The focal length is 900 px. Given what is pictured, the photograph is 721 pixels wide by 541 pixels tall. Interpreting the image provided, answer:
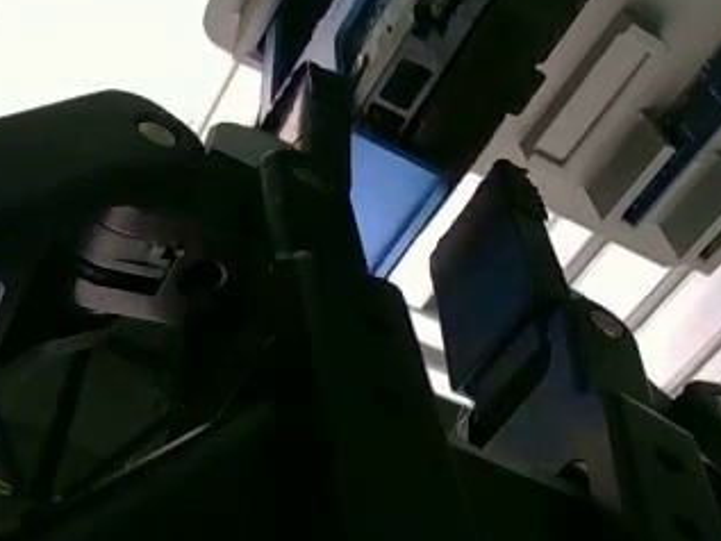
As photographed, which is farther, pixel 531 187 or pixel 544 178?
pixel 544 178

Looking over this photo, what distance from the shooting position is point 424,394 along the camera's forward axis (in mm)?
87

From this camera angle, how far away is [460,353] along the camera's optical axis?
0.14m

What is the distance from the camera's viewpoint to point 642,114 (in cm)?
31.2

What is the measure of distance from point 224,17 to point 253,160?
7.10 inches

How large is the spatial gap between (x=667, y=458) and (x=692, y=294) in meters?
0.29

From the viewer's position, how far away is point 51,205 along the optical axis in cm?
9.2

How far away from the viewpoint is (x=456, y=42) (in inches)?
5.51

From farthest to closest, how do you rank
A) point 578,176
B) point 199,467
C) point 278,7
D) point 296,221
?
point 578,176, point 278,7, point 296,221, point 199,467

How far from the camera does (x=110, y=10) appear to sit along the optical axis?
0.29 metres

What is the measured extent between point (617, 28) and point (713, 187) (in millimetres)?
73

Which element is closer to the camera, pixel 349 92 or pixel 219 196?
pixel 219 196

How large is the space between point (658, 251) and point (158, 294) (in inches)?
10.83

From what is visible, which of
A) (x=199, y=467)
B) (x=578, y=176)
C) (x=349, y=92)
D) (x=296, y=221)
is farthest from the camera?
(x=578, y=176)

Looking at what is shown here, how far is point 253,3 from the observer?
0.28 meters

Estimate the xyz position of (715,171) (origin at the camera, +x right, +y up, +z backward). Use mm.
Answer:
(128, 36, -325)

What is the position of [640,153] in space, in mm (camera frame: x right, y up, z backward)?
(95, 40, -306)

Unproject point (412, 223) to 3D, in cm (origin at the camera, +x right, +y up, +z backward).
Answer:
(0.9, 0.8, -15.6)

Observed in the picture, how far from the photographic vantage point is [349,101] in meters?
0.14

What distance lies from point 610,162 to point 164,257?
9.48 inches

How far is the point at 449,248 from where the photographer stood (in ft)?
0.52

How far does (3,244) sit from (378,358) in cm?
3.8

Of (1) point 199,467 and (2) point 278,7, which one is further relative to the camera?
(2) point 278,7
